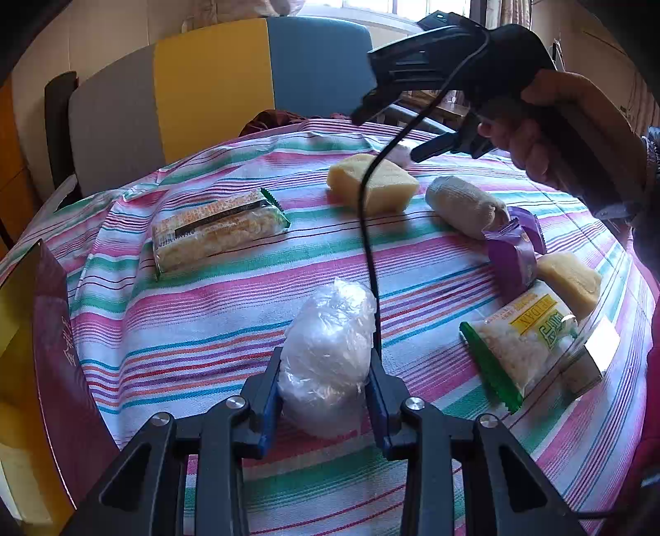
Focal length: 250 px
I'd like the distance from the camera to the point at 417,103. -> about 75.0 centimeters
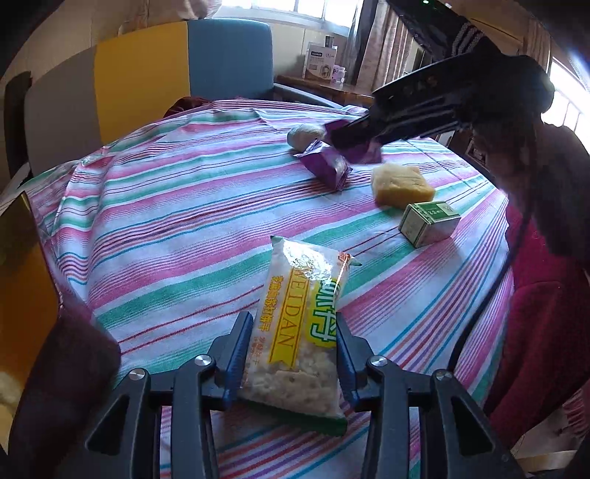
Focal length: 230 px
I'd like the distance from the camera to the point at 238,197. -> about 20.5 centimeters
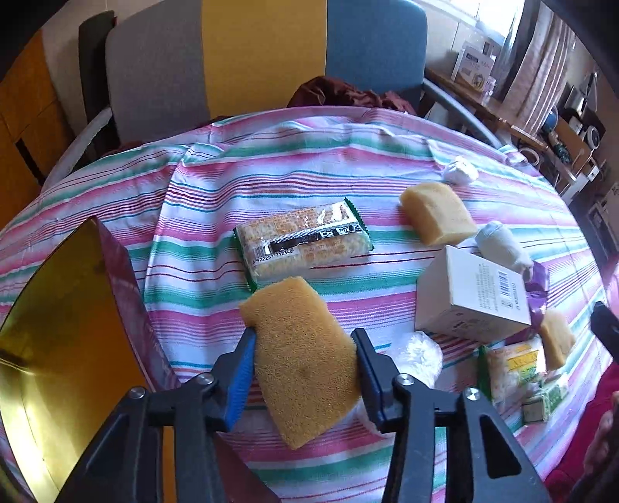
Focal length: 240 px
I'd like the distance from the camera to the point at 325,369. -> about 10.5 centimeters
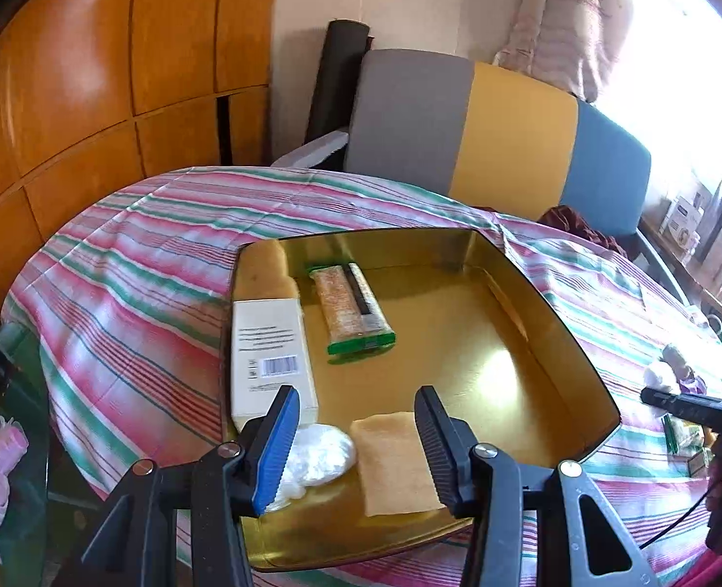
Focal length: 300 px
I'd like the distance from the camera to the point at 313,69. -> about 103.9 centimeters
